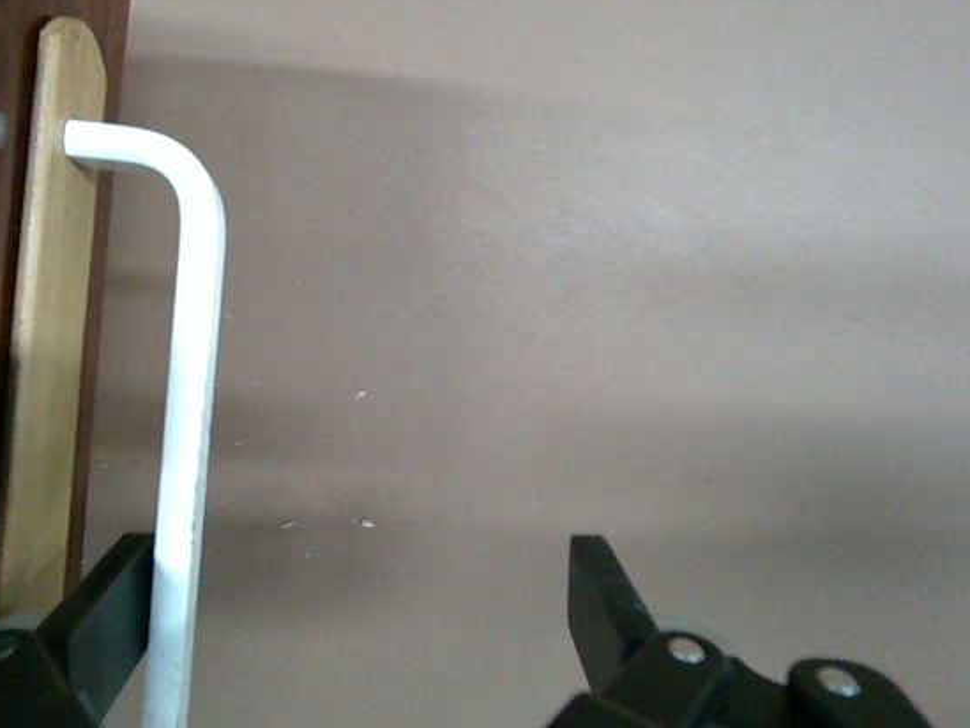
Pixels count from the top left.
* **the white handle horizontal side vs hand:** left
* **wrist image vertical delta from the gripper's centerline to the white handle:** up 9.7 centimeters
